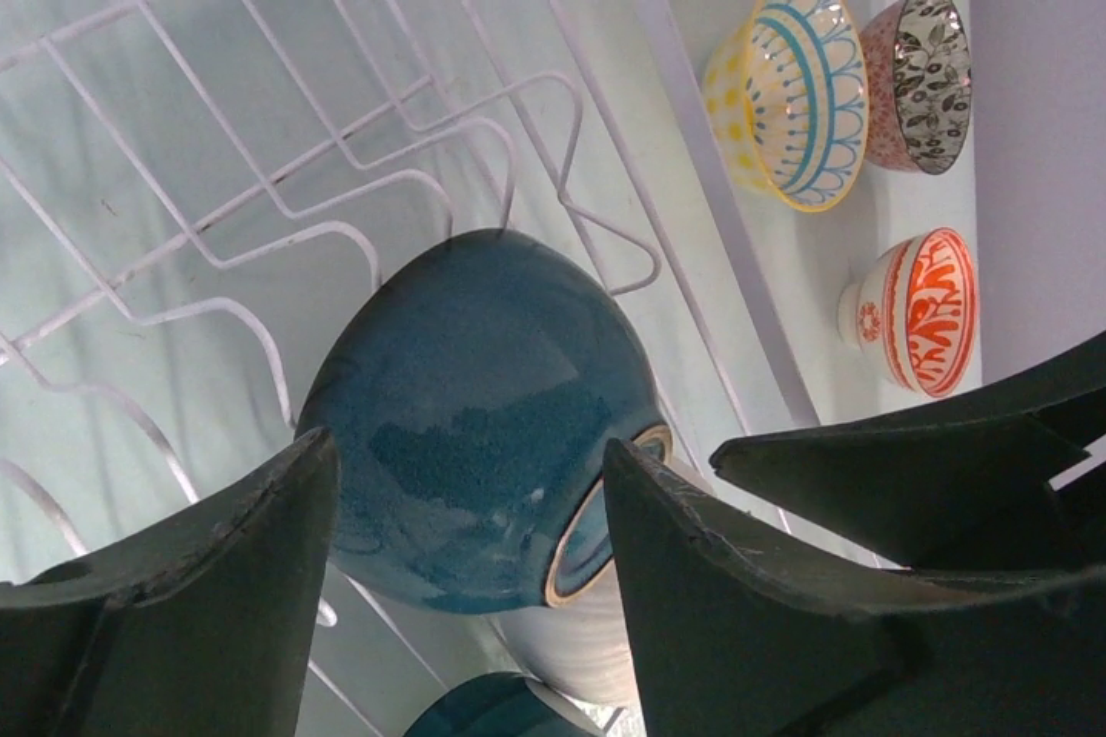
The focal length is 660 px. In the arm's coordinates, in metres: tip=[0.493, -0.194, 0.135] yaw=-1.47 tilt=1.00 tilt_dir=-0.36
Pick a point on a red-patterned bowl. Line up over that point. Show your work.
Red-patterned bowl: at (907, 313)
Where the gripper would land: (440, 443)
Error right in the image: about 0.378 m
Error up in the image: about 0.045 m
Image right, in the arm's axes = (cos(yaw), sin(yaw)) = (cos(-1.47), sin(-1.47)) = (0.101, -0.995)
Image up, in the arm's axes = (-sin(yaw), cos(yaw)) = (0.995, 0.101)
Move = error right * image right + error up * image up = 0.378 * (0.101, -0.995) + 0.045 * (0.995, 0.101) = (0.083, -0.372) m
Target = tip + move = (0.493, -0.194) + (0.083, -0.372) = (0.576, -0.566) m
Length of the move = sqrt(0.083^2 + (-0.372)^2) = 0.381 m
Lined up already (within 0.02 m)? 0.381 >= 0.02, so no
